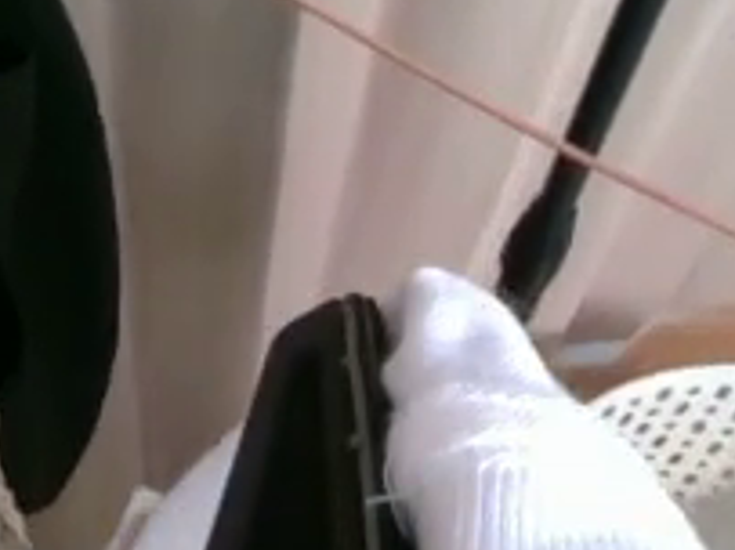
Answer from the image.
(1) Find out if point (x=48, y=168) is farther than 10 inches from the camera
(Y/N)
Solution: Y.
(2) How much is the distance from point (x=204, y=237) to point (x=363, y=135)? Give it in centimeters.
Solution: About 16.3 centimeters.
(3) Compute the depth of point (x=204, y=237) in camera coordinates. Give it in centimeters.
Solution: About 100.2 centimeters.
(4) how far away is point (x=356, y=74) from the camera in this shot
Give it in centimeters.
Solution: About 92.2 centimeters.
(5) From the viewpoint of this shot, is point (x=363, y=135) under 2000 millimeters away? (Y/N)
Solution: Y.
